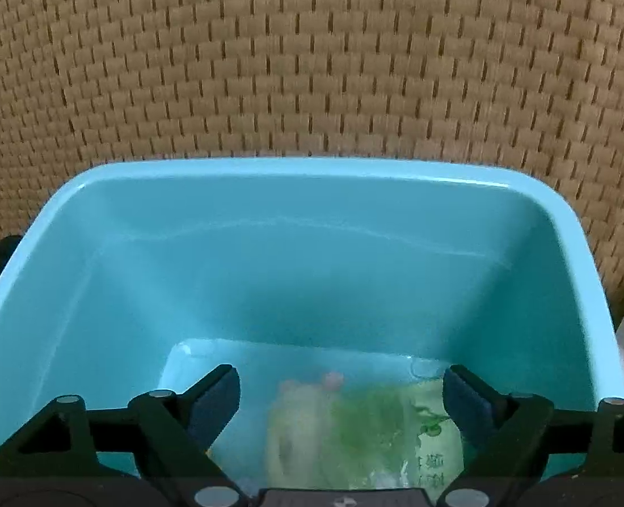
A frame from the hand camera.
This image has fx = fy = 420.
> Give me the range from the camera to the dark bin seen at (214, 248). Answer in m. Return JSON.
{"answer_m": null}
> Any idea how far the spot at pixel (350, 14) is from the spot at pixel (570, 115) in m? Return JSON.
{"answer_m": 0.134}
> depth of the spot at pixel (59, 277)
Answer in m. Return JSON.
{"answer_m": 0.194}
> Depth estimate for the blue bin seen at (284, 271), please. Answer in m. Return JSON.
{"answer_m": 0.232}
